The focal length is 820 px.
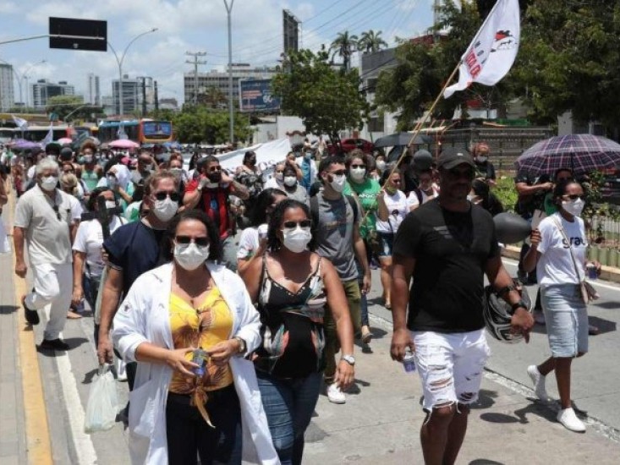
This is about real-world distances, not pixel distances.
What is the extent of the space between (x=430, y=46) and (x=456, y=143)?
8.83 m

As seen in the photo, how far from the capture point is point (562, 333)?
551 cm

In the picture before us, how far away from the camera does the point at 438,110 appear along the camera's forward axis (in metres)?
38.2

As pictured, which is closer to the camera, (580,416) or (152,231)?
(152,231)

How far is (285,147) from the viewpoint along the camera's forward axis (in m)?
18.6

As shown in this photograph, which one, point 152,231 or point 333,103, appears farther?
point 333,103

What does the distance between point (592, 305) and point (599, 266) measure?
311 centimetres

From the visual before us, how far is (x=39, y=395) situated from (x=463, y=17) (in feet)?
107

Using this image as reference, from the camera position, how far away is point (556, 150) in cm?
954

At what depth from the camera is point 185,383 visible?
11.6ft

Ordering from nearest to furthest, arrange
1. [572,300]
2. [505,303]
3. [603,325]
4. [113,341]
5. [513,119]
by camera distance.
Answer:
[113,341] < [505,303] < [572,300] < [603,325] < [513,119]

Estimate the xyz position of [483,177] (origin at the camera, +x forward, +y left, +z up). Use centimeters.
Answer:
(986, -208, 65)

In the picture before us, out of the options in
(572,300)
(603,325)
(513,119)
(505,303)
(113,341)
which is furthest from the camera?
(513,119)

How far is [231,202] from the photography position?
8.06m

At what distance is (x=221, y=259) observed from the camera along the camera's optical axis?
390cm

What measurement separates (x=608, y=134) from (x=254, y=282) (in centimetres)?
2507

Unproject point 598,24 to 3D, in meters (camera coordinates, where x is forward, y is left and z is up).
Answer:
(20.23, -7.09, 5.12)

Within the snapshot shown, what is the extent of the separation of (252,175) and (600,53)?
11.4m

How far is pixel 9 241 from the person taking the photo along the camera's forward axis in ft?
54.2

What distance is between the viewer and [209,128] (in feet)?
259

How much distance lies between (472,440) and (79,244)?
149 inches

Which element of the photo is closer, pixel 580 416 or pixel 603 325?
pixel 580 416

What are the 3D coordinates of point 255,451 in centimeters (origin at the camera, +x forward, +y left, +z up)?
(362, 24, -96)
